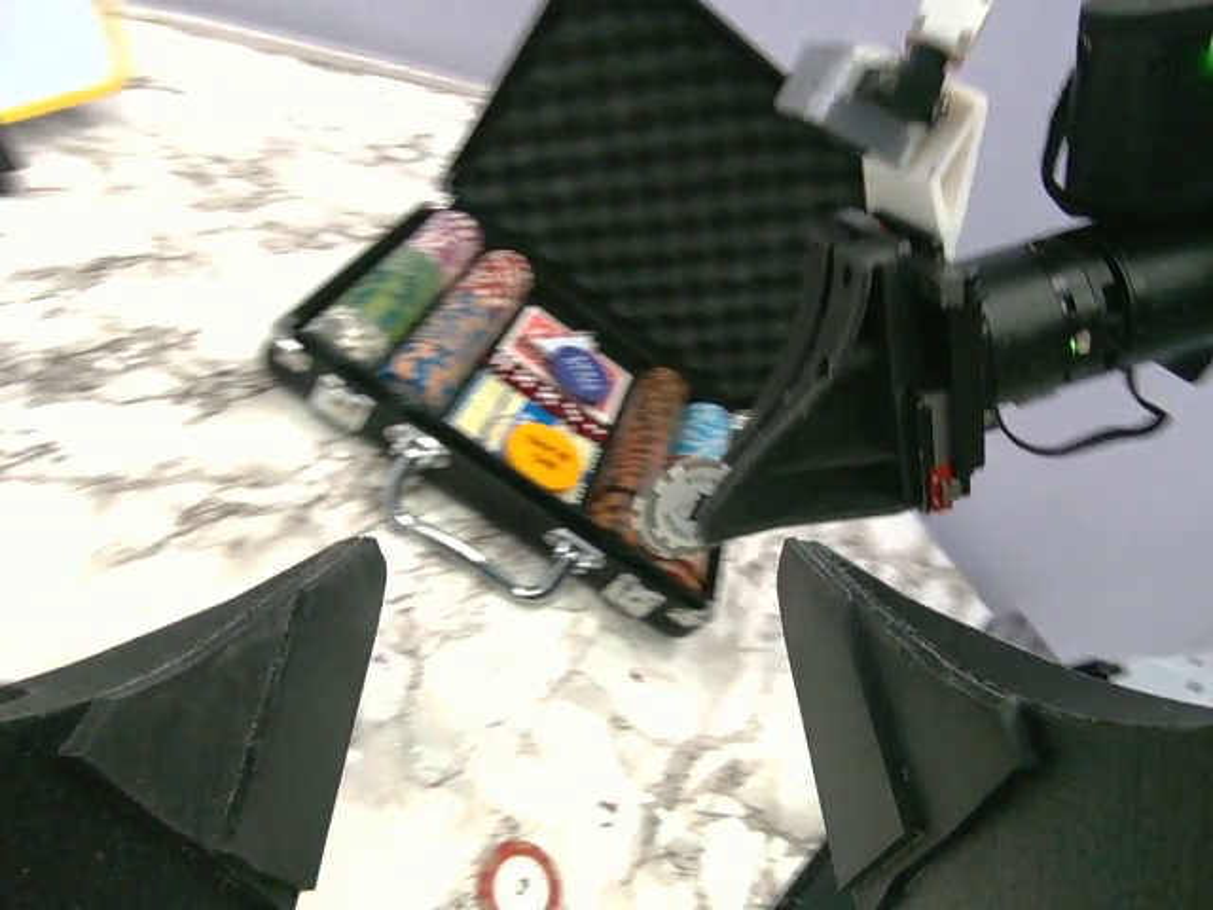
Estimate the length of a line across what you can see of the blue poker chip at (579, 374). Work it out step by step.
Real size ≈ 4.7 cm
Edges: (555, 350), (603, 398)
Size in pixels = √((603 - 555)² + (398 - 350)²) = 68 px
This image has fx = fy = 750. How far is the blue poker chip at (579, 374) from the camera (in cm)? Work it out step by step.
Distance = focal length · real size / size in pixels = 750 · 4.7 / 68 = 51.8 cm
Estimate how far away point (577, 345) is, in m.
0.532
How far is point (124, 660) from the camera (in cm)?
8.5
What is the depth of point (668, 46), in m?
0.483
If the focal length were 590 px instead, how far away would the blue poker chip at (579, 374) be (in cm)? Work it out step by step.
Distance = focal length · real size / size in pixels = 590 · 4.7 / 68 = 40.8 cm
